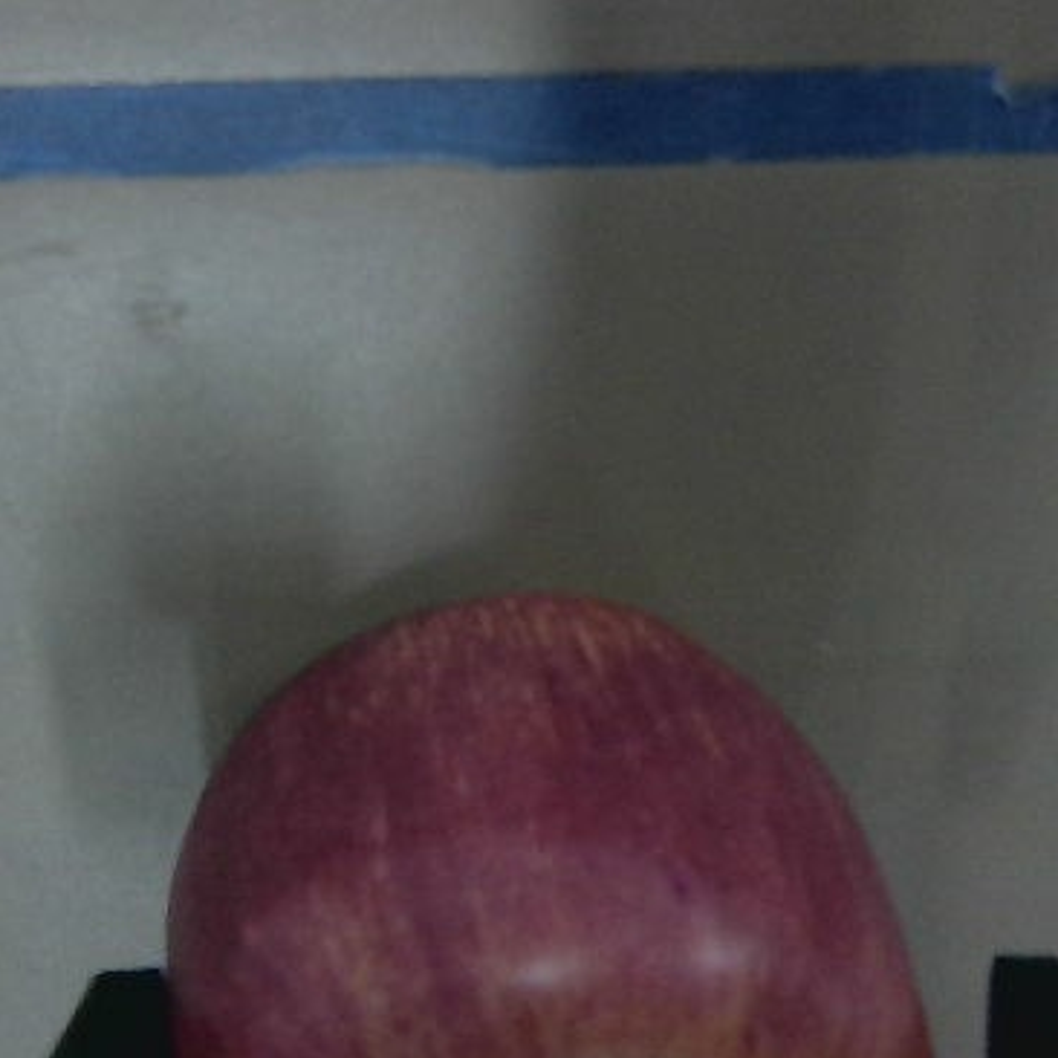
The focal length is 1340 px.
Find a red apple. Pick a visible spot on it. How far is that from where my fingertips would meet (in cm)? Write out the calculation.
Where the fingertips would meet: at (571, 992), depth ≈ 16.0 cm
Red apple: at (533, 926), depth ≈ 12.0 cm
Forward = object depth − fingertip depth = 12.0 − 16.0 = -4.0 cm
Right of the fingertips ≈ -0.7 cm
Down from the fingertips ≈ -2.0 cm
Total distance = √(forward² + right² + down²) = √((-4.0)² + (-0.7)² + (-2.0)²) = 4.5 cm
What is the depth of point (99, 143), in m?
0.15
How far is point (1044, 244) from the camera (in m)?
0.16
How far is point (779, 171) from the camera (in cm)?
15.2
